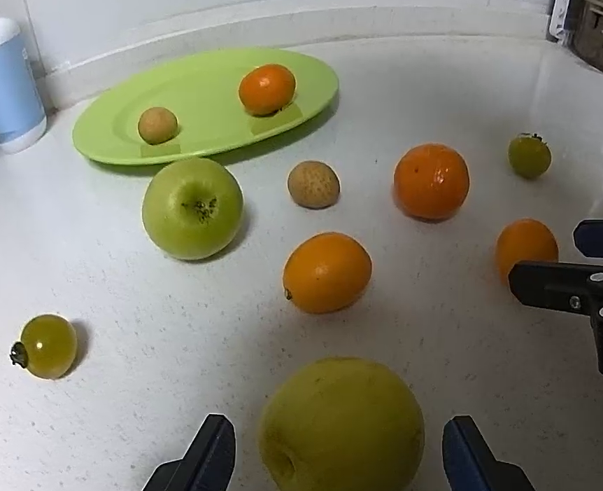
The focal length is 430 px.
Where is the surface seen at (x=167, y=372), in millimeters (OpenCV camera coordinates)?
(-57, 52, 169)

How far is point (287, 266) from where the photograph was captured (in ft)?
0.58

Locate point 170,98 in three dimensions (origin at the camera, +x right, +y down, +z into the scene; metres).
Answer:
(-0.121, -0.138, 0.369)

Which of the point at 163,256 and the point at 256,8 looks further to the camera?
the point at 256,8

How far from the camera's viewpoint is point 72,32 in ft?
1.26

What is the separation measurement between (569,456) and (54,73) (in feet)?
1.76

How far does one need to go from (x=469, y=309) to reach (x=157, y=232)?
148 mm

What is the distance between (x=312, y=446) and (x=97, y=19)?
474 mm

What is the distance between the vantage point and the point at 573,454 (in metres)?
0.13

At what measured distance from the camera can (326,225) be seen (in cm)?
23.1

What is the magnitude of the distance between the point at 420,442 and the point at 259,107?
0.860ft

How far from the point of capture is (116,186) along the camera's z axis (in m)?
0.28

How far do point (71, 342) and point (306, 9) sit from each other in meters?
0.45

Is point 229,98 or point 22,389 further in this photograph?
point 229,98

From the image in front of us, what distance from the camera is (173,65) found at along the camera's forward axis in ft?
1.33

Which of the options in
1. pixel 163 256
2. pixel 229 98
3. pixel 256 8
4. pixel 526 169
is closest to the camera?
pixel 163 256

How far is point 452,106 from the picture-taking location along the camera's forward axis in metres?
0.34

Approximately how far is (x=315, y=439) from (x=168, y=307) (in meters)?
0.12

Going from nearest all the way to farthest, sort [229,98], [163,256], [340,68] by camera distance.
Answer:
1. [163,256]
2. [229,98]
3. [340,68]

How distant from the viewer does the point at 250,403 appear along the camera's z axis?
15.7 cm

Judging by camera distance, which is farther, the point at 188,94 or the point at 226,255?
the point at 188,94

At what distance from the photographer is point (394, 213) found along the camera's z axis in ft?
0.77

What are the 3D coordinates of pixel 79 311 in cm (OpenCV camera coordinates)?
(-11.4, 3.0, 19.8)
